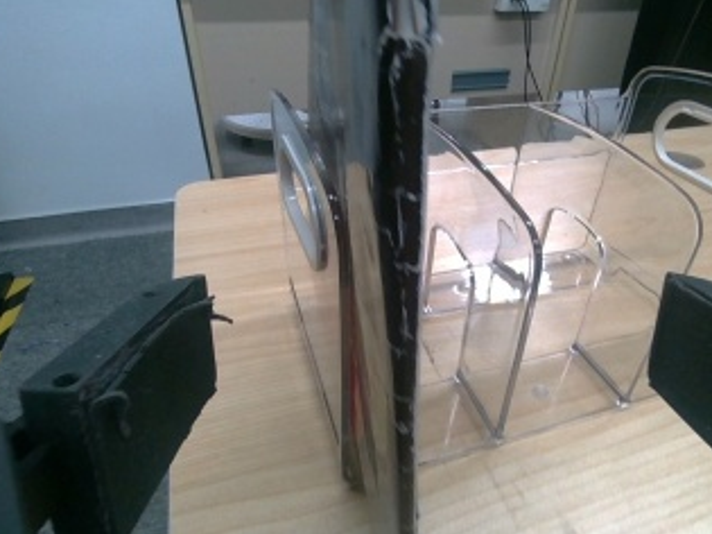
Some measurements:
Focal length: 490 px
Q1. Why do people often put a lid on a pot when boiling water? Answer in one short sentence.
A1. A lid traps heat, so the water boils faster.

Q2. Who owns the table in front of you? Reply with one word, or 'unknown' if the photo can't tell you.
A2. Unknown

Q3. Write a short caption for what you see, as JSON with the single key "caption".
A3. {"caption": "A thin upright object with a worn black edge, in front of a transparent organizer on a wooden table"}

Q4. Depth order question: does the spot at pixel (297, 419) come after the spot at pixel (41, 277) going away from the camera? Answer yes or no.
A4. No.

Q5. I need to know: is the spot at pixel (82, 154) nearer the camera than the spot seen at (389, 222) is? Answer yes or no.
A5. No.

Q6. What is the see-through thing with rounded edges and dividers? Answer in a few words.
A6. A clear plastic organizer

